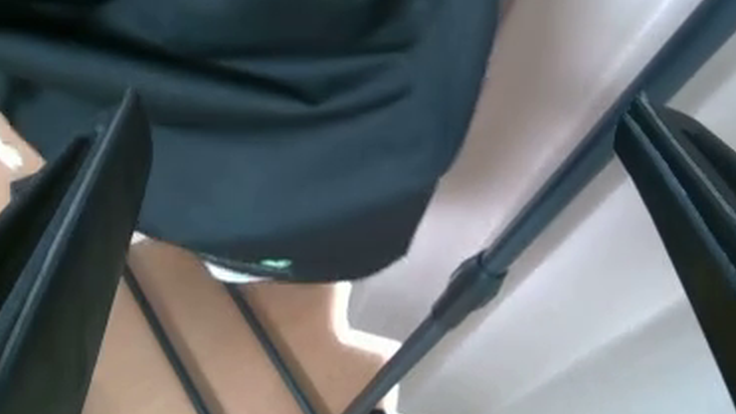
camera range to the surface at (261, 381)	1169 mm.
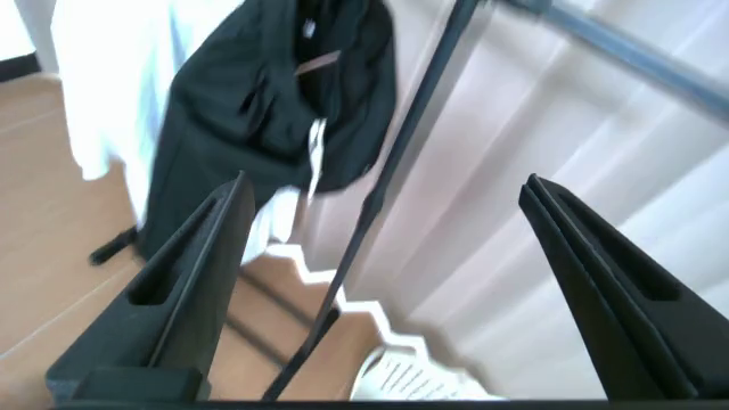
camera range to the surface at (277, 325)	1206 mm.
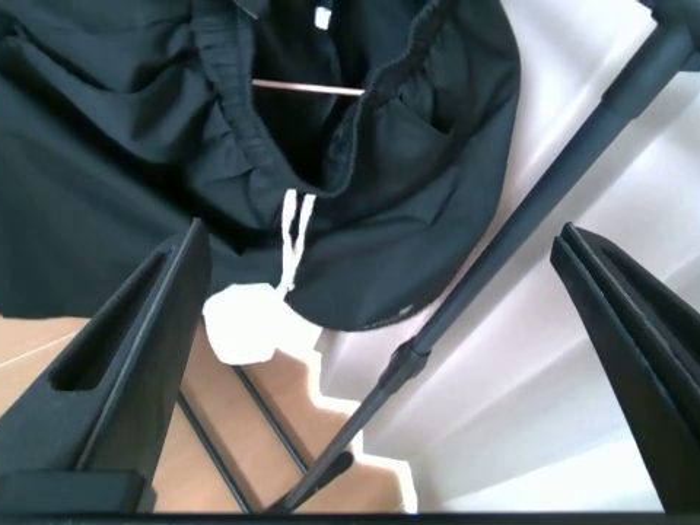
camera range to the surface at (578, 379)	725 mm.
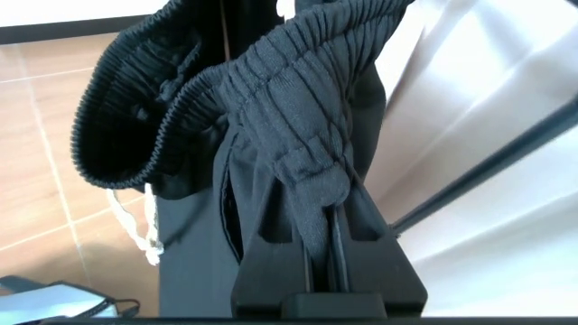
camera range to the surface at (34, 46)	1478 mm.
